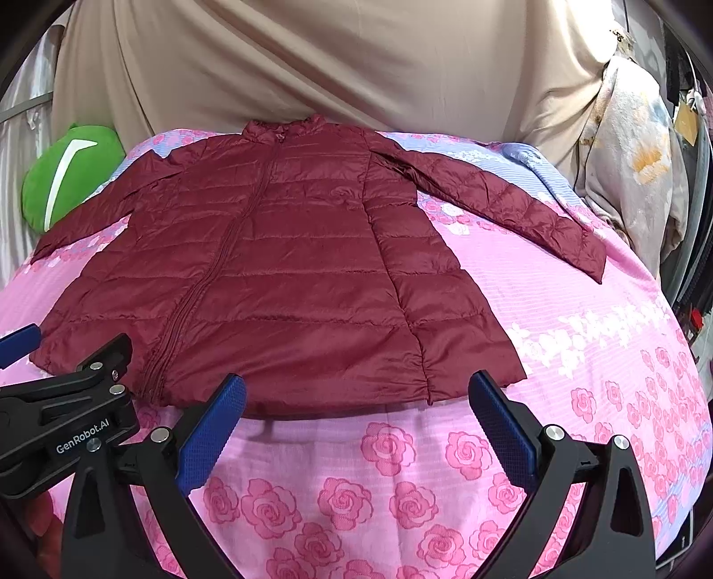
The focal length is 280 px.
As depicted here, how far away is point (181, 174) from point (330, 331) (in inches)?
20.21

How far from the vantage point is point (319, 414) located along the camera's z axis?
0.184 m

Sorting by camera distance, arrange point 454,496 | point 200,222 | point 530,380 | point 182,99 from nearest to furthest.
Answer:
point 454,496
point 530,380
point 200,222
point 182,99

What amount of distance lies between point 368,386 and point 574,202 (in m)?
0.625

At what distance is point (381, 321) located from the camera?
0.234m

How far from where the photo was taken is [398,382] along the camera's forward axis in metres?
0.181

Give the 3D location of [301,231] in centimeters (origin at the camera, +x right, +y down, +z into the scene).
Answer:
(-6.9, -8.5, 32.9)

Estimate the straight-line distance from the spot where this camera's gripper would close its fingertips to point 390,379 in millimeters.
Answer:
59

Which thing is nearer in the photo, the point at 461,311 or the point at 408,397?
the point at 408,397

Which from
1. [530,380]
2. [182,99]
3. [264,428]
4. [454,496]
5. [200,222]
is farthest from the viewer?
[182,99]

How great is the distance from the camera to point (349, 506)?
14.2 cm

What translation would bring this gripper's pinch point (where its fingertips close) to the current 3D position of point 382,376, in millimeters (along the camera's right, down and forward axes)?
(16, 15, 53)

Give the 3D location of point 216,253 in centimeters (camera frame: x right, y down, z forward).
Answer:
(-16.9, -5.7, 29.6)

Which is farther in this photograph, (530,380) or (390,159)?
(390,159)

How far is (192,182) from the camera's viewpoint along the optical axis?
43.1 centimetres

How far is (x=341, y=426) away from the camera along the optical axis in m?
0.180

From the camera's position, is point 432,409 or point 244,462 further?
point 432,409

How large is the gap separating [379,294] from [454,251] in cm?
15.5

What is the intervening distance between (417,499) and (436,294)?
18.4 cm

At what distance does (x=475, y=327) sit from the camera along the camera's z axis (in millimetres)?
229

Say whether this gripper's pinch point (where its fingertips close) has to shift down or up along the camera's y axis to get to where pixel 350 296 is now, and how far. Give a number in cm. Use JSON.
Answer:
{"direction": "up", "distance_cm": 4.1}

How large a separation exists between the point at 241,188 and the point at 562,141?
0.775m

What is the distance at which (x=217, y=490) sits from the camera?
13.7cm

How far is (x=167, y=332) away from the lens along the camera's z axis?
19.7cm

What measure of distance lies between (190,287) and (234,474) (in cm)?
18.6

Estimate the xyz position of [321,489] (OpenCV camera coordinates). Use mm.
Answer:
(-23, 123, 149)

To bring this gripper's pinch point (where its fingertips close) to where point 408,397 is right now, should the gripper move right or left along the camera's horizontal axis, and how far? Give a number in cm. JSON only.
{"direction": "right", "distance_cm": 3.3}
